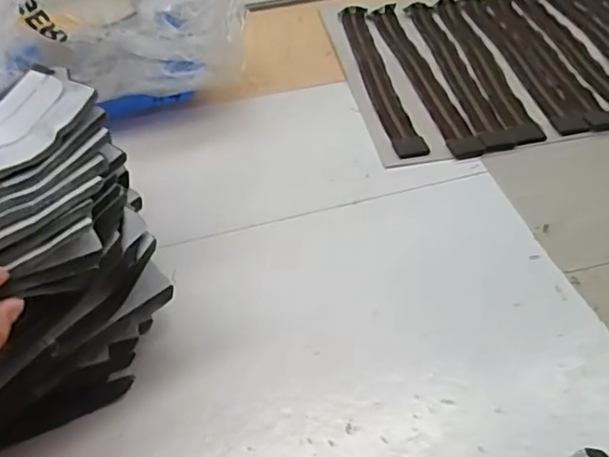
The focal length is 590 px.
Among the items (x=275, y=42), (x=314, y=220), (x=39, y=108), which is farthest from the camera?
(x=275, y=42)

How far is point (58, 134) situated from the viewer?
45.7cm

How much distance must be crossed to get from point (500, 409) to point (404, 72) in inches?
17.44

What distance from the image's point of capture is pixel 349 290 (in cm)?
50.9

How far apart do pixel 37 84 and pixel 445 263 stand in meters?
0.386

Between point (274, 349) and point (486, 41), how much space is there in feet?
1.674

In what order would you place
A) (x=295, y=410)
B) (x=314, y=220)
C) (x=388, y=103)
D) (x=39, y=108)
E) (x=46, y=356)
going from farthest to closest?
(x=388, y=103), (x=314, y=220), (x=39, y=108), (x=295, y=410), (x=46, y=356)

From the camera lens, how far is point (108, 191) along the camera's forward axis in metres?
0.437

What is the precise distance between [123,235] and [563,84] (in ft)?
1.766

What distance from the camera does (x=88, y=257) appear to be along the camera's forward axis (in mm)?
395

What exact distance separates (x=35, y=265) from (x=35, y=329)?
0.137 feet

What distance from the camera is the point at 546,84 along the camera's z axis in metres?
0.692

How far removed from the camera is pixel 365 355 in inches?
18.17

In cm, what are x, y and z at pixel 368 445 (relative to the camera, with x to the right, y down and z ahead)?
(4.4, 14.8, 40.1)

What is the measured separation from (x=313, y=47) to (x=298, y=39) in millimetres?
28

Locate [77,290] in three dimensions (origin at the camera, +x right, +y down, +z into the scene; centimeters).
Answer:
(-14.7, 4.0, 38.3)

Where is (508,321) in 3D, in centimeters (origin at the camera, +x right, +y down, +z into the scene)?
(16.3, 7.4, 47.0)

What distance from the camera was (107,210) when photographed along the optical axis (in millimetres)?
425

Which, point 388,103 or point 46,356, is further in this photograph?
point 388,103

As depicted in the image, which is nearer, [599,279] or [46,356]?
[46,356]

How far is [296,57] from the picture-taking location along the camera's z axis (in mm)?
759

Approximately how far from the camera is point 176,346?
466mm

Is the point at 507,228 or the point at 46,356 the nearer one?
the point at 46,356
